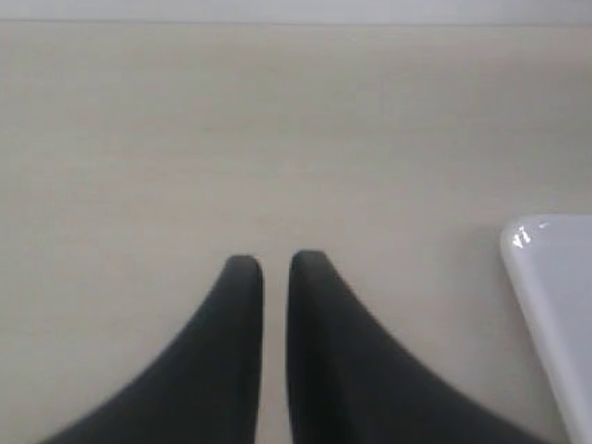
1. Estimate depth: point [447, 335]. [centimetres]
approx. 37 centimetres
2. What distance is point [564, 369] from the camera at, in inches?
approx. 14 inches
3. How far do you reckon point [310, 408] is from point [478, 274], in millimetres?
approx. 321 millimetres
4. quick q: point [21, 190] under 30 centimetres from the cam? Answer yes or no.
no
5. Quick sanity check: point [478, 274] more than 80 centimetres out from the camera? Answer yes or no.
no
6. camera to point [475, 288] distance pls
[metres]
approx. 0.39 metres
